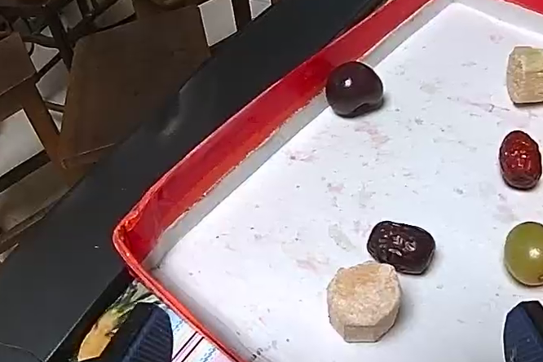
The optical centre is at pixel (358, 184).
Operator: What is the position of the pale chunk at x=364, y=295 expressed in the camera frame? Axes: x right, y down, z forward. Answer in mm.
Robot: (9, 42, 169)
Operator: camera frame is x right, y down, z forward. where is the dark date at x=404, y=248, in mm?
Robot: (26, 29, 192)
